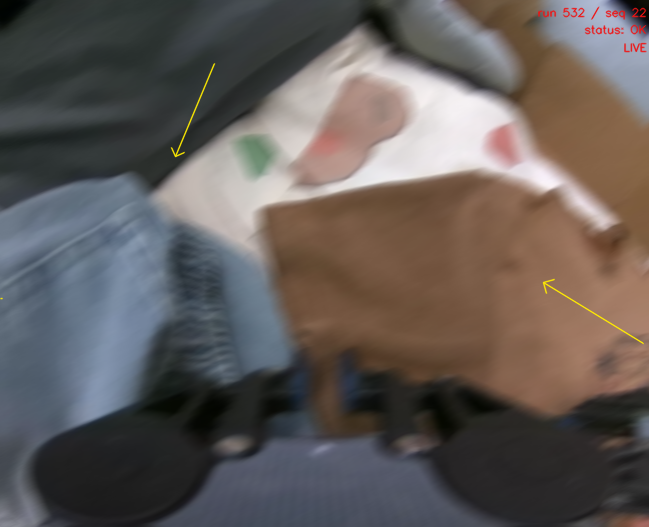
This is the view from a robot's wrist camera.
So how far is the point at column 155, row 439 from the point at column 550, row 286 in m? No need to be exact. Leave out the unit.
0.32

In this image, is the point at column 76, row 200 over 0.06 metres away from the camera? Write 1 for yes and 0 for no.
1

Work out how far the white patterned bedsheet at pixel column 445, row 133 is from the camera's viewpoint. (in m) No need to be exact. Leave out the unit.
0.25

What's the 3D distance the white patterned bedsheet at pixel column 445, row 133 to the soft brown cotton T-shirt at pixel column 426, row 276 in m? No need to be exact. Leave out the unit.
0.16

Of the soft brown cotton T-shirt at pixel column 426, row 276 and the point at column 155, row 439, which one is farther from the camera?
soft brown cotton T-shirt at pixel column 426, row 276

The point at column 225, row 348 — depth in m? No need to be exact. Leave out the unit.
0.15

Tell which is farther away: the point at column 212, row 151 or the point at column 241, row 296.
point at column 212, row 151

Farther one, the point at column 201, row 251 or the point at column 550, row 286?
point at column 550, row 286

